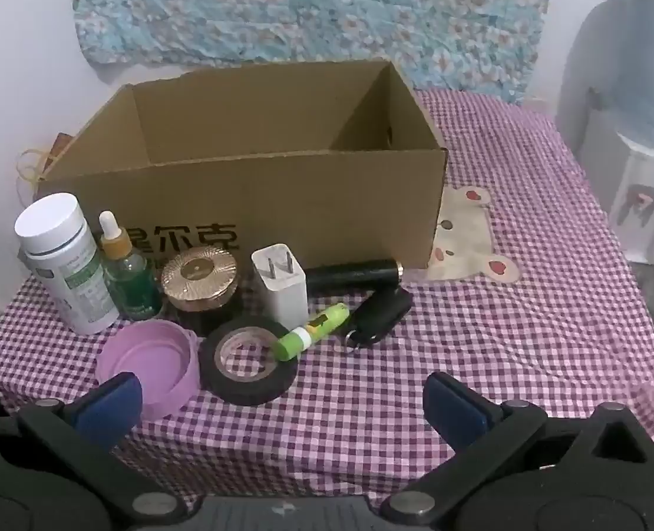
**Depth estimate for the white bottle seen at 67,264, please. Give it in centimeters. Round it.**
24 cm

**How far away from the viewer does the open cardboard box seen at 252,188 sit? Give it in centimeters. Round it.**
27 cm

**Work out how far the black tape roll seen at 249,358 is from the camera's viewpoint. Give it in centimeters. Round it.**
25 cm

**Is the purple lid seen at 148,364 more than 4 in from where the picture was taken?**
yes

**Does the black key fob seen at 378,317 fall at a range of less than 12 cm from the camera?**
no

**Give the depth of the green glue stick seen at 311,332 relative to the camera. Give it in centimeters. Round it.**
25 cm

